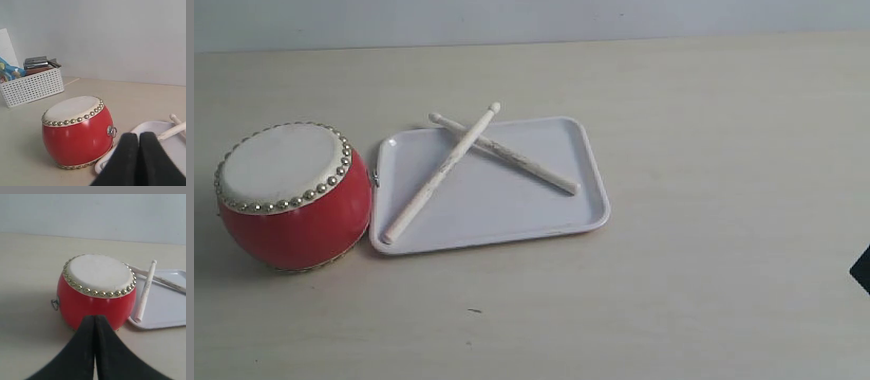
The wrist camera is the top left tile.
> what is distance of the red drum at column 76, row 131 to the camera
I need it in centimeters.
52.3
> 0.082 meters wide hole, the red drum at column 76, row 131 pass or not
No.
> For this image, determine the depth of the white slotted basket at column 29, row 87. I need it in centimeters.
97.3
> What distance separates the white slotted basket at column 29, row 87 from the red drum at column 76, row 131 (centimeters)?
51.6
